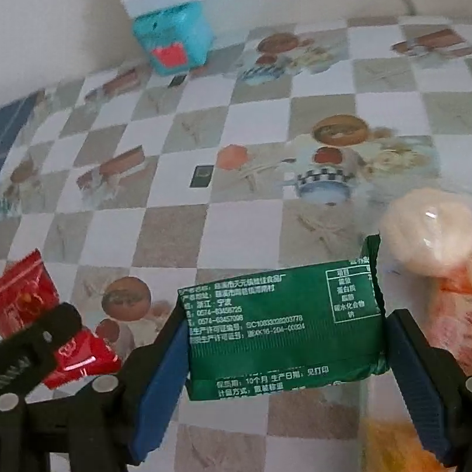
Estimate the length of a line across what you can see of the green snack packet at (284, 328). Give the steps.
Physical size ≈ 4.0 cm
Opposite edges: (276, 270), (293, 390)
Apparent size = √((293 - 276)² + (390 - 270)²) = 121 px
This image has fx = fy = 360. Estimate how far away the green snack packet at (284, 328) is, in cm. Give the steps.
Distance = focal length · physical size / apparent size = 360 · 4.0 / 121 = 11.9 cm
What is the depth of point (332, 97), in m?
0.350
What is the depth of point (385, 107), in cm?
33.1
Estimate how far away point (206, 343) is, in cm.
10.9
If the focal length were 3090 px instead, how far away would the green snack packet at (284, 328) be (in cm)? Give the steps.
Distance = focal length · physical size / apparent size = 3090 · 4.0 / 121 = 102.1 cm
